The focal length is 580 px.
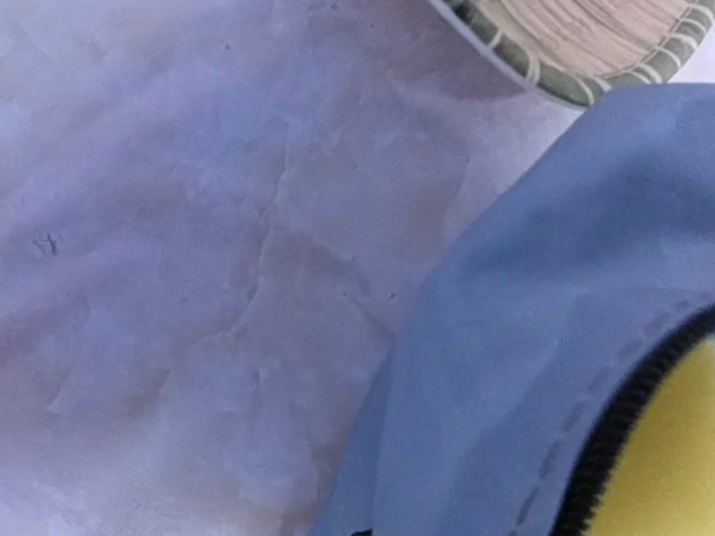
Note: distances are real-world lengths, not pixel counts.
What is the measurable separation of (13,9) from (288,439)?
0.148m

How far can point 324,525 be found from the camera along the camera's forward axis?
0.157 metres

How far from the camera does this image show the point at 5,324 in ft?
0.441

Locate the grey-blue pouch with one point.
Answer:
(576, 285)

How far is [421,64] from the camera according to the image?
178 millimetres

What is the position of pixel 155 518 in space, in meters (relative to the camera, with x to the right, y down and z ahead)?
(-0.057, 0.070, 0.146)

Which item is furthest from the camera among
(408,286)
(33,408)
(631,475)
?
(408,286)

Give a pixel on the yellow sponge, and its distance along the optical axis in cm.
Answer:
[674, 503], 7.2 cm

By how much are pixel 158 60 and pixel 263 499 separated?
12.7 centimetres

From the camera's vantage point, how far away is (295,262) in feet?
0.533

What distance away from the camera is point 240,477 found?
155mm

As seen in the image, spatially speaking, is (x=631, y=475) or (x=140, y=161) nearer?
(x=631, y=475)

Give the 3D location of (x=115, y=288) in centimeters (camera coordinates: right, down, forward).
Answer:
(-6.4, 0.5, 14.5)

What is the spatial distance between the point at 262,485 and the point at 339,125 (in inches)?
4.20

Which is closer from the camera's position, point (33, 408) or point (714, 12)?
point (33, 408)

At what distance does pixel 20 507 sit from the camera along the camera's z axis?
13.3 cm

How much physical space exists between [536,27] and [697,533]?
0.161m

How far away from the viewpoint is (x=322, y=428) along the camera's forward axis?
163 mm

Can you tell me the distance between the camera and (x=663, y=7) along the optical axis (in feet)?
0.621
